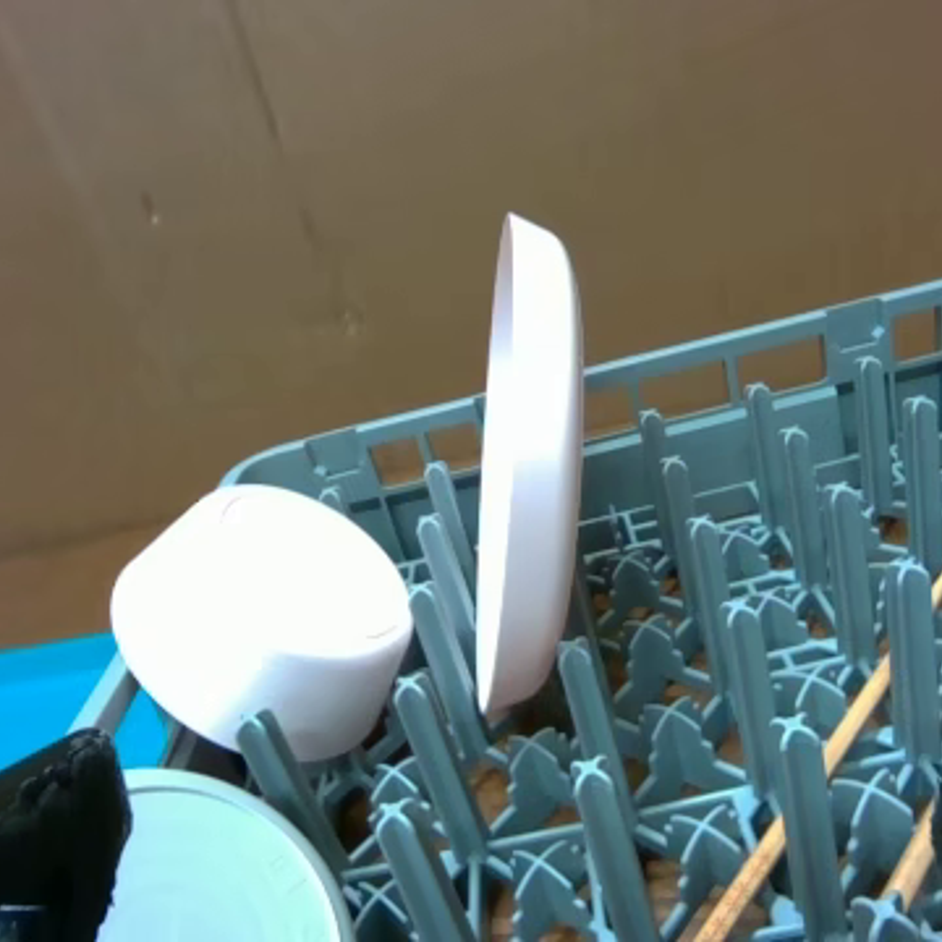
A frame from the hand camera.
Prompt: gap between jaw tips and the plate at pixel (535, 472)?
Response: Approximately 150 mm.

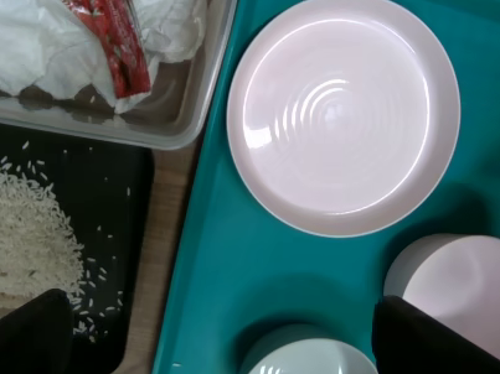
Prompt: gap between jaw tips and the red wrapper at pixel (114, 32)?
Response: Approximately 220 mm.

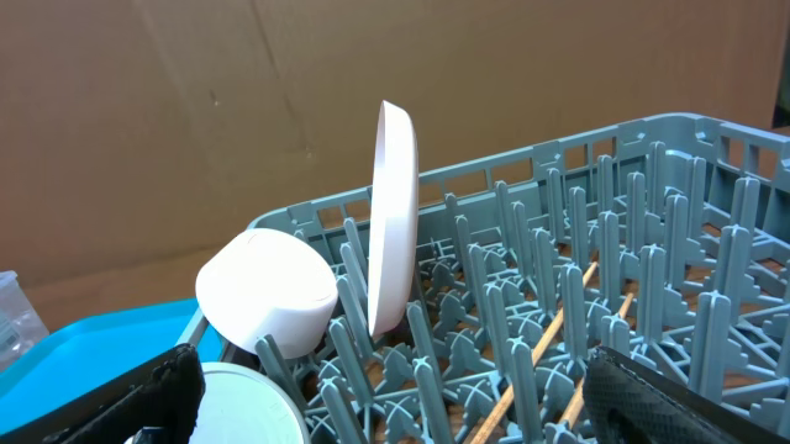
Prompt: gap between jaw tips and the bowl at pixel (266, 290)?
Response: Approximately 237 mm.

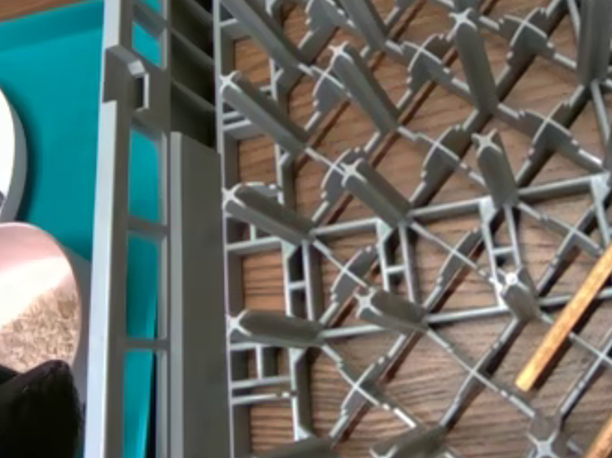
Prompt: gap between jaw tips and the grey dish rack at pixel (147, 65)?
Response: Approximately 253 mm.

